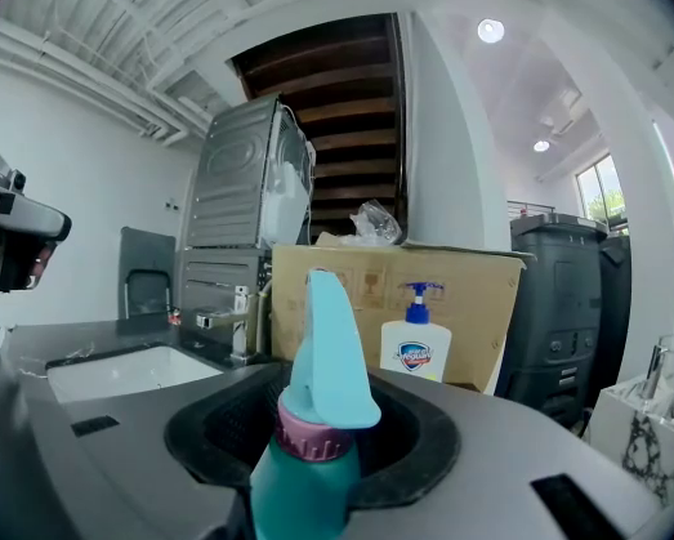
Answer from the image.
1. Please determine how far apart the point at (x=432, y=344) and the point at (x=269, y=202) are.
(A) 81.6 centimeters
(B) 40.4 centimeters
(A)
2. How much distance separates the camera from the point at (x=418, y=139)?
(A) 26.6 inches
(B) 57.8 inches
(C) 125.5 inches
(B)
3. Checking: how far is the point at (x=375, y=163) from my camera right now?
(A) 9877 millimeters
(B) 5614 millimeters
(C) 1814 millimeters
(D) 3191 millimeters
(C)
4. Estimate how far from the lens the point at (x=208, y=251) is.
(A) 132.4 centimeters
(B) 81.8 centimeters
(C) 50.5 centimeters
(B)
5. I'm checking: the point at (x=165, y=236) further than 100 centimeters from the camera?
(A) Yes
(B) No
(A)
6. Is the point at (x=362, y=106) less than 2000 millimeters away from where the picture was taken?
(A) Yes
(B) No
(A)
